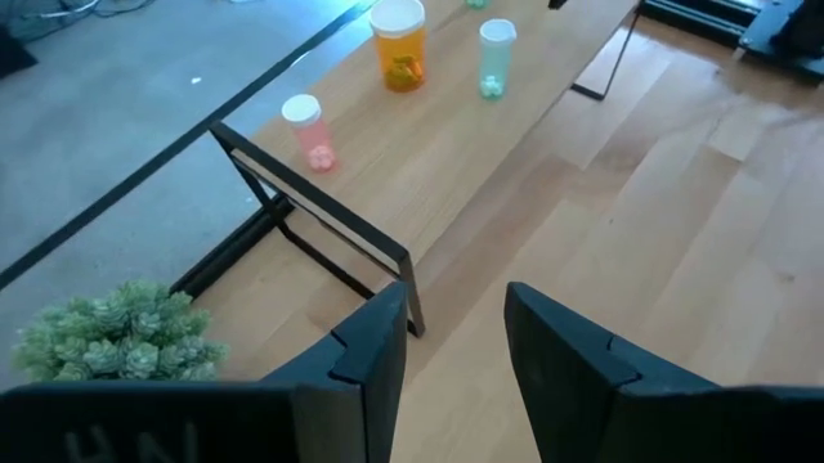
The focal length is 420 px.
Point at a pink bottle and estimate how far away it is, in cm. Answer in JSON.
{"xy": [307, 129], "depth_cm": 29.6}
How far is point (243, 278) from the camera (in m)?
0.461
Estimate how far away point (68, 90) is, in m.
1.778
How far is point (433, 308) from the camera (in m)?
0.430
